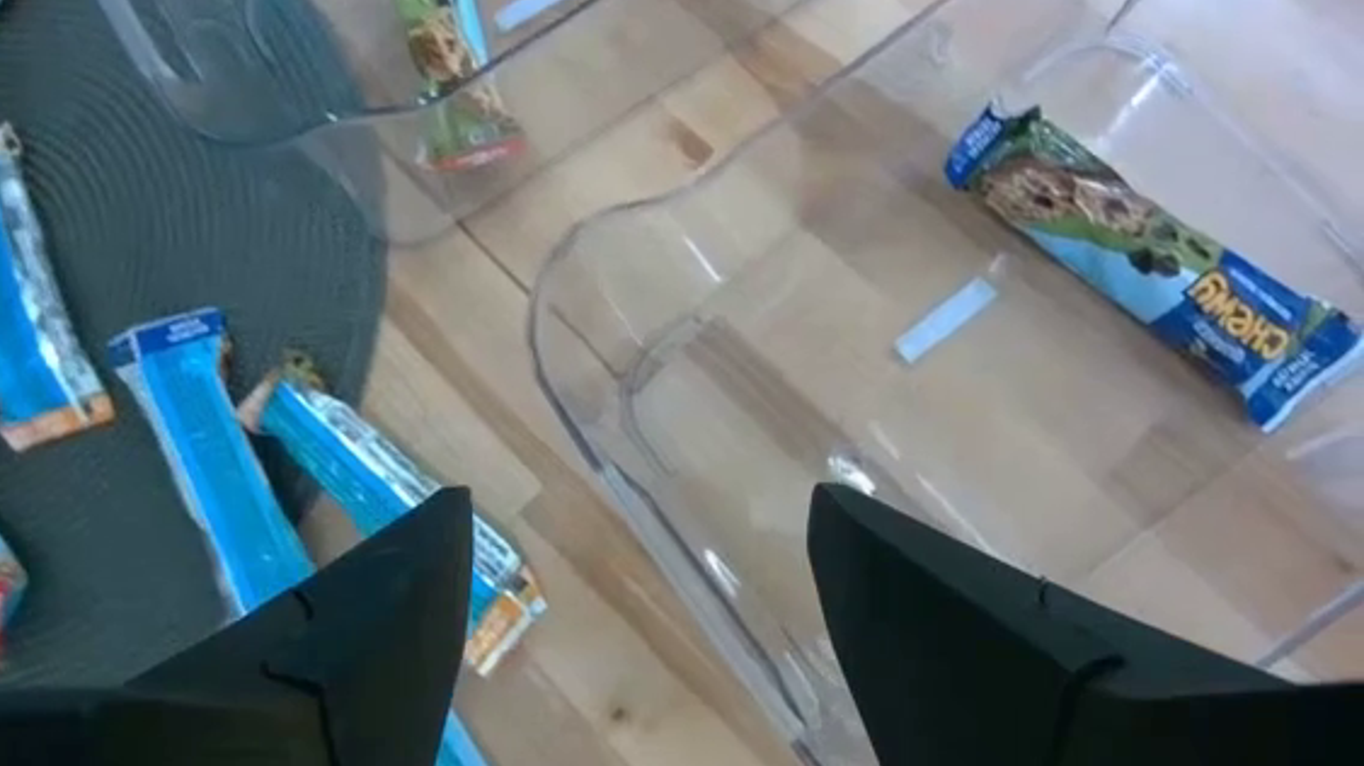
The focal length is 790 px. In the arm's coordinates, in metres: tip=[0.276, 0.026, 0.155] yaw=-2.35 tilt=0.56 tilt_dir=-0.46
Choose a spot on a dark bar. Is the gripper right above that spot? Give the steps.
Dark bar: pixel (1152, 267)
Going straight down, the gripper lands at: (712, 530)
Error right in the image ≈ 0.140 m
Error up in the image ≈ 0.082 m
Image right, in the arm's axes = (cos(yaw), sin(yaw)) = (cos(-2.35), sin(-2.35)) = (-0.703, -0.711)
Image up, in the arm's axes = (-sin(yaw), cos(yaw)) = (0.711, -0.703)
Move = error right × image right + error up × image up = 0.140 × (-0.703, -0.711) + 0.082 × (0.711, -0.703) = (-0.040, -0.157) m
Goal = tip + move = (0.276, 0.026) + (-0.040, -0.157) = (0.236, -0.131) m
Length of the move = √((-0.040)² + (-0.157)²) = 0.162 m
Lined up (within 0.02 m)? 0.162 ≥ 0.02, so no
